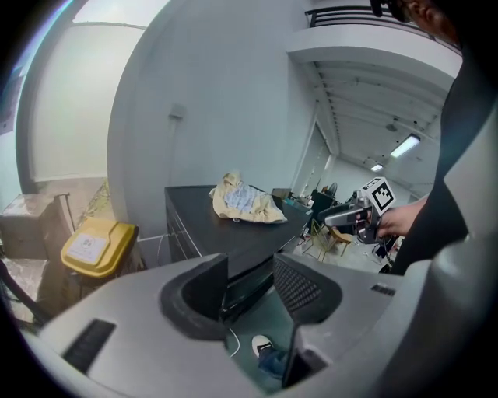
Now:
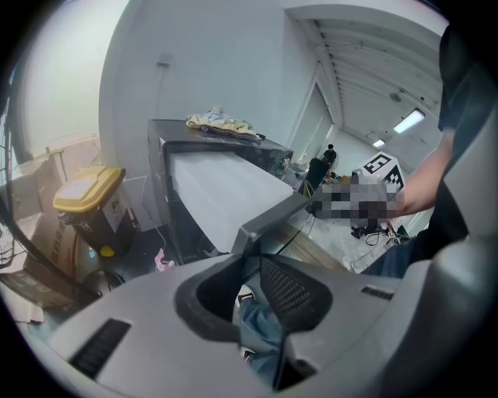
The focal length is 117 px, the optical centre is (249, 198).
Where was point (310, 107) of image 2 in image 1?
[311, 144]
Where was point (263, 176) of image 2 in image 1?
hidden
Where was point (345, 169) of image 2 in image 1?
[345, 193]
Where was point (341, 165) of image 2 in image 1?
[341, 191]
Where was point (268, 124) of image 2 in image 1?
[274, 169]
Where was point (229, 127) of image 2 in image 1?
[260, 218]
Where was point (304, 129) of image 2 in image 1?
[305, 164]
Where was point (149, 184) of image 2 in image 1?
[163, 243]
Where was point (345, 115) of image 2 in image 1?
[342, 145]
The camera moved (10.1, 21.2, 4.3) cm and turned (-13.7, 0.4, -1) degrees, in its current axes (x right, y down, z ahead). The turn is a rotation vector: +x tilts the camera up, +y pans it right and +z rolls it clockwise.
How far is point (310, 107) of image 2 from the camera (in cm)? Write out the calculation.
In image 1: (311, 144)
Lens distortion: too large to triangulate
Estimated depth: about 203.4 cm
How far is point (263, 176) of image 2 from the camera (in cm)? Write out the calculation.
In image 1: hidden, so can't triangulate
Estimated depth: about 20.4 cm
